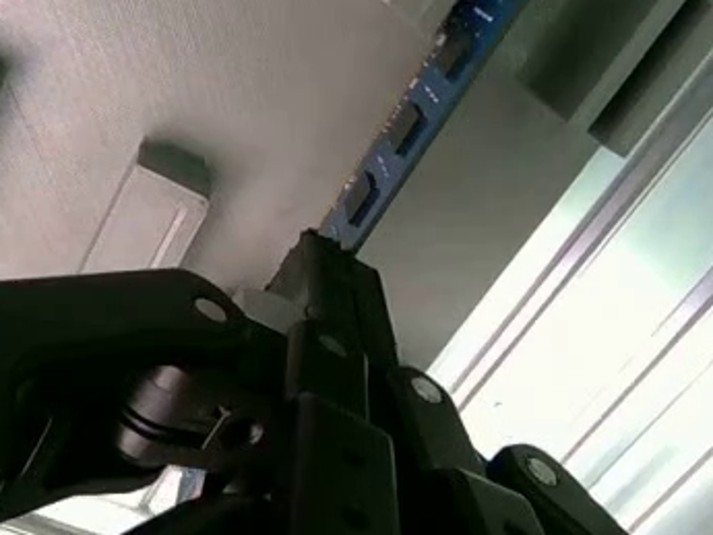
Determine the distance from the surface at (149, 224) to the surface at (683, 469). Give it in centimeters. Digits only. 17.9
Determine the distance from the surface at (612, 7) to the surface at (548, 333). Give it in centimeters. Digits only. 8.7
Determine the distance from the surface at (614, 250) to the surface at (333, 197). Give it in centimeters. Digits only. 7.5
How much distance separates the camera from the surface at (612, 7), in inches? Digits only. 6.6
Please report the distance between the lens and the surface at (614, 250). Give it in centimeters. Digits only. 21.4
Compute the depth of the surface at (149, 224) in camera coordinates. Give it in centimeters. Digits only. 17.3
